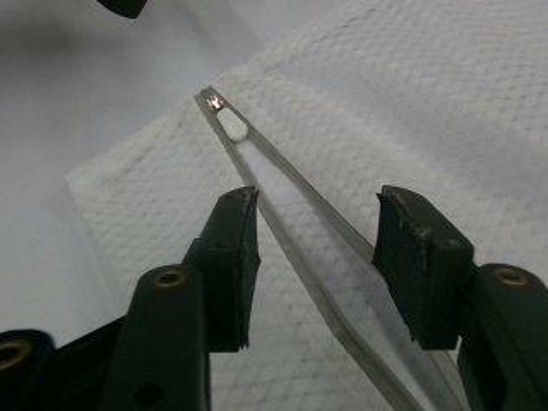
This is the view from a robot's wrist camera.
- Estimate, in the real 3D scene, the distance from pixel column 79, row 48 to pixel column 235, row 115. Roughly is fine.
- roughly 5in
- How far is pixel column 136, row 136 from where the picture was taken? Roughly is fine.
- roughly 8in
- Estimate depth: pixel column 185, row 283. Roughly is fine.
- roughly 3in
